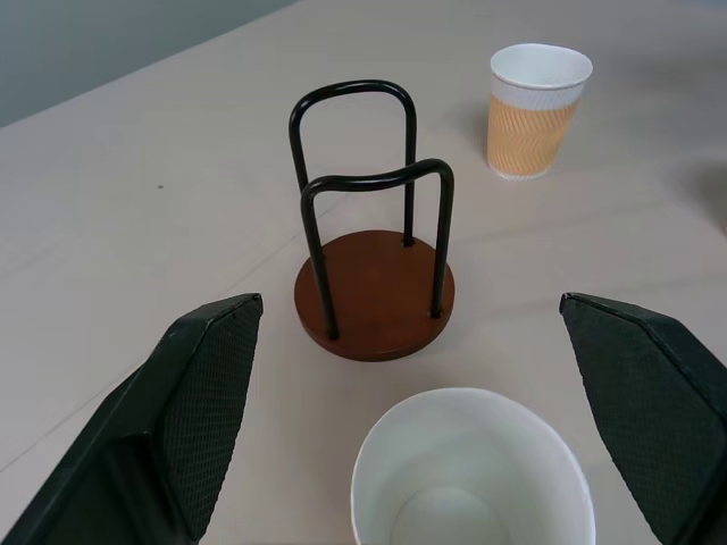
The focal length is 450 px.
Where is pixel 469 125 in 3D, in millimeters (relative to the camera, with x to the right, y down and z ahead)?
(101, -143, 429)

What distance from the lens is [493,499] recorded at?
199mm

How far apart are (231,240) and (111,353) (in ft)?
0.39

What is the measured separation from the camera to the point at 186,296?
0.32 metres

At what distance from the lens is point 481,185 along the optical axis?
374mm

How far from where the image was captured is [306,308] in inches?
11.32

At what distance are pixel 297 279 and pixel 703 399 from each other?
261 millimetres

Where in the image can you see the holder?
(375, 291)

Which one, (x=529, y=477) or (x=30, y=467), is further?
(x=30, y=467)

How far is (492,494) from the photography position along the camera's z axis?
0.20 m

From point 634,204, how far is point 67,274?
44.9 centimetres

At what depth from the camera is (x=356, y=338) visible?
0.886ft

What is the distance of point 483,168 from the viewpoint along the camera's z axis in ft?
1.27

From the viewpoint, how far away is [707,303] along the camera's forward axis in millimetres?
281

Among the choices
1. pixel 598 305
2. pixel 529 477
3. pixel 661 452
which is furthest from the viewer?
pixel 529 477

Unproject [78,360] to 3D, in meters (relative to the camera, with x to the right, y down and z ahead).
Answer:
(-0.193, 0.058, 0.299)

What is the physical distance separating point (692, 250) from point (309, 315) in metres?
0.27

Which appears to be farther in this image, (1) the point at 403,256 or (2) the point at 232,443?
(1) the point at 403,256
